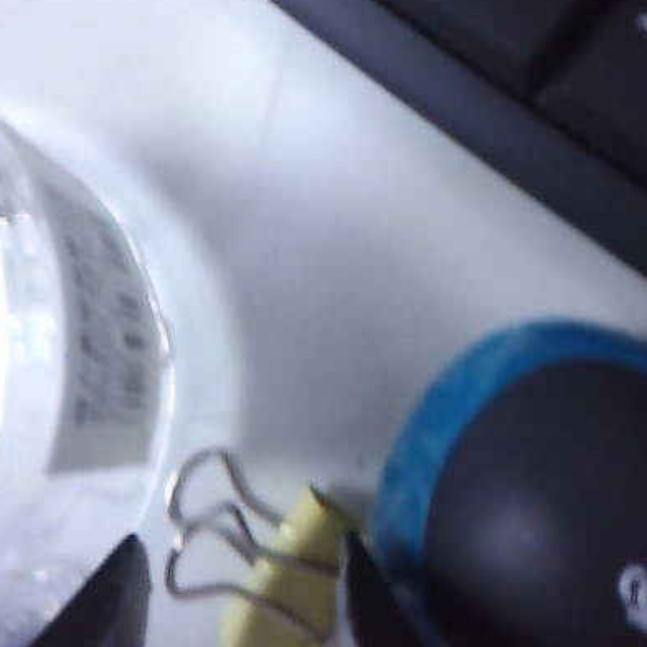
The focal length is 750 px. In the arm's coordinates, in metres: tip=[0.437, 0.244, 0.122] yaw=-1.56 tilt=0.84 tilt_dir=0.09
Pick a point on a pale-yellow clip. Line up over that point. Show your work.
Pale-yellow clip: at (284, 583)
Spot straight below the gripper: (284, 525)
Gap right in the image ≈ 0.000 m
Gap up in the image ≈ -0.009 m
Image right, in the arm's axes = (cos(yaw), sin(yaw)) = (cos(-1.56), sin(-1.56)) = (0.011, -1.000)
Image up, in the arm's axes = (-sin(yaw), cos(yaw)) = (1.000, 0.011)
Move = gap right × image right + gap up × image up = 0.000 × (0.011, -1.000) + (-0.009) × (1.000, 0.011) = (-0.009, 0.000) m
Target = tip + move = (0.437, 0.244) + (-0.009, 0.000) = (0.428, 0.244) m
Distance to move = √((-0.009)² + 0.000²) = 0.009 m
Lined up to begin with (within 0.02 m)? 0.009 < 0.02, so yes
